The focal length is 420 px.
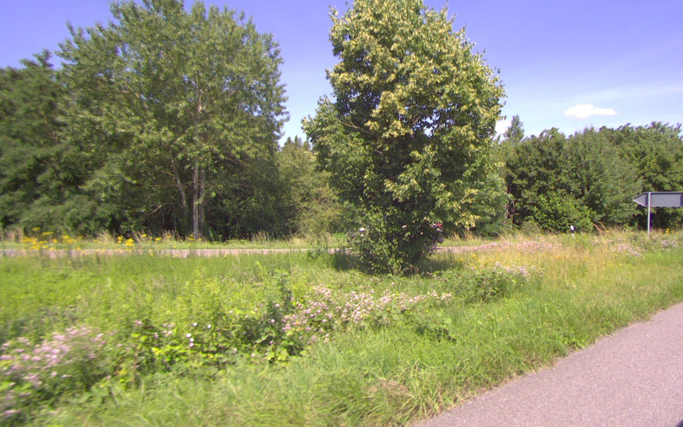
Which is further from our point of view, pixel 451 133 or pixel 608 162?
pixel 608 162

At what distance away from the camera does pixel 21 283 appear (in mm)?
10037

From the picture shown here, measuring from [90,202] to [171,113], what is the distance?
10.4 meters

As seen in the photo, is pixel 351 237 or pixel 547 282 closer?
pixel 547 282

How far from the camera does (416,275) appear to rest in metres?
8.80

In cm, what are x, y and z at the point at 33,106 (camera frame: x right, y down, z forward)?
(-1945, -653, 2742)

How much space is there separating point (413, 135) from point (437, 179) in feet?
4.54

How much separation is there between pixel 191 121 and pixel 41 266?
55.9 ft

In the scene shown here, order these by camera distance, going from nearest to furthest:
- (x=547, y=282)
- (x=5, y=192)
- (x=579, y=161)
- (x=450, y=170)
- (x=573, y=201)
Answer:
1. (x=547, y=282)
2. (x=450, y=170)
3. (x=5, y=192)
4. (x=573, y=201)
5. (x=579, y=161)

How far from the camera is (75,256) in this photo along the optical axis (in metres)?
12.9

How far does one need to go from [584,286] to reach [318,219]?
24.3m

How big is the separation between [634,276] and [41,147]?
32.3m

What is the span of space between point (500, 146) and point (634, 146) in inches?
472

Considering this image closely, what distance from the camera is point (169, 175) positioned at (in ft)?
105

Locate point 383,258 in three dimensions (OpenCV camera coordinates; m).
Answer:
(0.94, 0.96, 9.37)

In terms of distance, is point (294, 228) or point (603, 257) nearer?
point (603, 257)

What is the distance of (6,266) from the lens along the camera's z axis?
37.5 feet

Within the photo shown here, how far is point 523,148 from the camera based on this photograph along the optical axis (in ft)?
121

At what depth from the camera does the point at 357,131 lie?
9.78m

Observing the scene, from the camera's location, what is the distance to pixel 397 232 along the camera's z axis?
9.44 m

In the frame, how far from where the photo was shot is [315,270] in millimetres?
10641

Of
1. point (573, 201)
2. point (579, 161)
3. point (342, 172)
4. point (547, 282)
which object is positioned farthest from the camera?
point (579, 161)

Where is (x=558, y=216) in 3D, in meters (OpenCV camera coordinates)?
(17.06, 0.21, 32.54)
